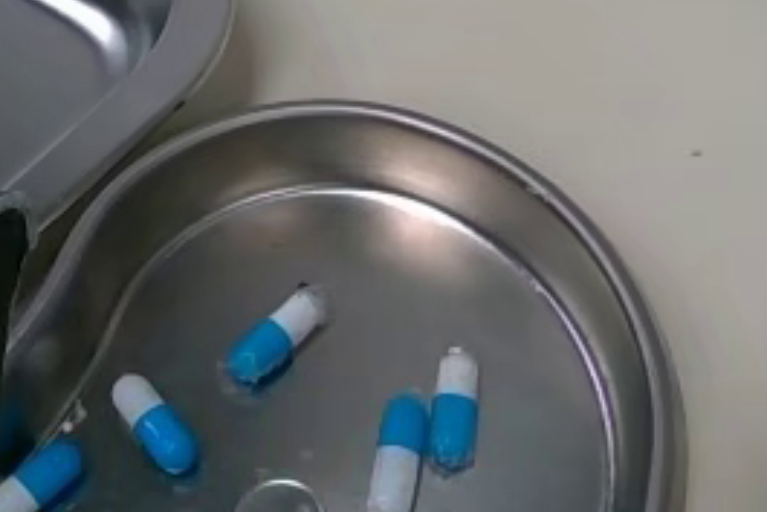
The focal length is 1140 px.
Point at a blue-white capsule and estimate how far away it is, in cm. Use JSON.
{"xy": [160, 432], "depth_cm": 18.8}
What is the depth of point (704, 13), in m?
0.254
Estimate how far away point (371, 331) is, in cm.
20.3
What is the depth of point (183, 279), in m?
0.207
